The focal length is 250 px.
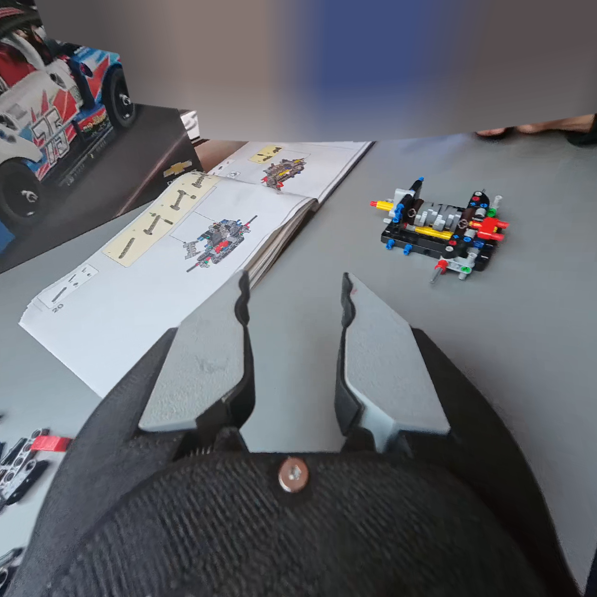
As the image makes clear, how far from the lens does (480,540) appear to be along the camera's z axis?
0.139 feet

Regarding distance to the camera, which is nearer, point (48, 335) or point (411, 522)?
point (411, 522)

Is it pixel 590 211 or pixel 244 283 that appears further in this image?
pixel 590 211

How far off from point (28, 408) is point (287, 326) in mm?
203

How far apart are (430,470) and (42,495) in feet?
0.741

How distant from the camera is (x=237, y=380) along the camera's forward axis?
73mm

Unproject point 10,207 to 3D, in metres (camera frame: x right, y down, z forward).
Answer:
(-0.311, -0.098, 0.271)

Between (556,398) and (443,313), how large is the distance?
2.98 inches

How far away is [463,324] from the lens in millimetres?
185

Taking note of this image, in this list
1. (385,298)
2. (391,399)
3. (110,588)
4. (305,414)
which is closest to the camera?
(110,588)

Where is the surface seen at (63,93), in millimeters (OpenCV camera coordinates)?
(-235, -205, 251)

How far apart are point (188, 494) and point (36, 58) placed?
0.384 meters

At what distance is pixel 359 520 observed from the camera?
4.4 cm

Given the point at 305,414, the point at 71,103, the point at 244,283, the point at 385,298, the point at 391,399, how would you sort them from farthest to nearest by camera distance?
the point at 71,103, the point at 385,298, the point at 305,414, the point at 244,283, the point at 391,399

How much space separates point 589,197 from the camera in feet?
0.798

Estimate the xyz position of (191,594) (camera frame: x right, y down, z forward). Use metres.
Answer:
(-0.016, 0.043, 0.037)

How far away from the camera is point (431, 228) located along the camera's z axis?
9.21 inches

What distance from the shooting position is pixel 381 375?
0.246 feet

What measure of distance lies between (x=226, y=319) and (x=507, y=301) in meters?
0.206

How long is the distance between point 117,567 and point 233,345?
0.172ft

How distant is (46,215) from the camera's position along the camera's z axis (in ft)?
0.960

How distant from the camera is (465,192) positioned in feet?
0.895

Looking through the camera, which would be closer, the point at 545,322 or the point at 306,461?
the point at 306,461
